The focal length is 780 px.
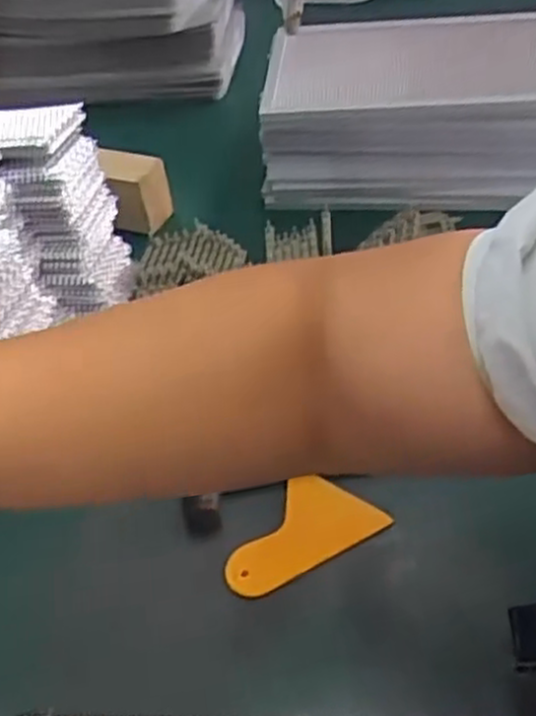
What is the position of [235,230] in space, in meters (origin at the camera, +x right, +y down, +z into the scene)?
(-0.035, -0.142, 0.859)

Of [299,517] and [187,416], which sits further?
[299,517]

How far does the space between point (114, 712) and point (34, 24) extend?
812 millimetres

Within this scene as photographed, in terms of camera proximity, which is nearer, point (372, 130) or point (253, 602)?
point (253, 602)

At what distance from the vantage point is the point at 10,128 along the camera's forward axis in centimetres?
60.4

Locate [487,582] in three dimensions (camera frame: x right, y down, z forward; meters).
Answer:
(0.136, 0.139, 0.481)

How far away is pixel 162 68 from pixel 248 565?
69.9cm

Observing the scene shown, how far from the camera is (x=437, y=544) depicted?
502 mm

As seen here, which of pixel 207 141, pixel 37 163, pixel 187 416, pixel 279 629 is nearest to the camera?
pixel 187 416

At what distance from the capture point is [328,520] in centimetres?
51.9

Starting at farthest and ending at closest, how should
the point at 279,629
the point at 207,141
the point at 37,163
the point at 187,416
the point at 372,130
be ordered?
the point at 207,141 > the point at 372,130 > the point at 37,163 > the point at 279,629 > the point at 187,416

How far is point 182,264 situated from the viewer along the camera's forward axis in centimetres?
66.9

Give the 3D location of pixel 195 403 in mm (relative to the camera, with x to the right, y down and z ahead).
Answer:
(-30, 19, 332)

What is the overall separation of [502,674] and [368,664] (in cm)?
7.6

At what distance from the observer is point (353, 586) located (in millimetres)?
494

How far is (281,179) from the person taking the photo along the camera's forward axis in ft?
2.555

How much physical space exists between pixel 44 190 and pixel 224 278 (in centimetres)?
28.1

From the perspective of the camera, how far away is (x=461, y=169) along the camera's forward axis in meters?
0.751

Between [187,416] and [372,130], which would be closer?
[187,416]

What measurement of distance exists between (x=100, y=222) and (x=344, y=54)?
0.336 meters

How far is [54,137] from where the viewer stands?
1.850 ft

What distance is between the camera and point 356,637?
0.473 metres

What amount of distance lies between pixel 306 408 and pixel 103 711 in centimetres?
24.0
